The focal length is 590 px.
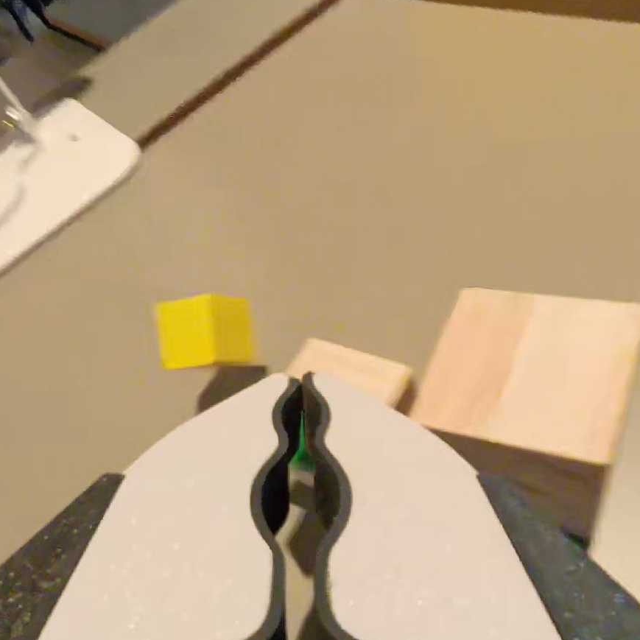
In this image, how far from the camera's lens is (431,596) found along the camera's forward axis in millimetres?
71

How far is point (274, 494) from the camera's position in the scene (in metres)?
0.096

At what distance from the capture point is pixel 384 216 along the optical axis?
0.303 meters

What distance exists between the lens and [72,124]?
0.477m

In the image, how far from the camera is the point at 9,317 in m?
0.346

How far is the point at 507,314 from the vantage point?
17.7 cm

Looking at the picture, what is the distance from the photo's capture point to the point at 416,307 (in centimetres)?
25.8

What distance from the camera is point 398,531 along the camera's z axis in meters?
0.082
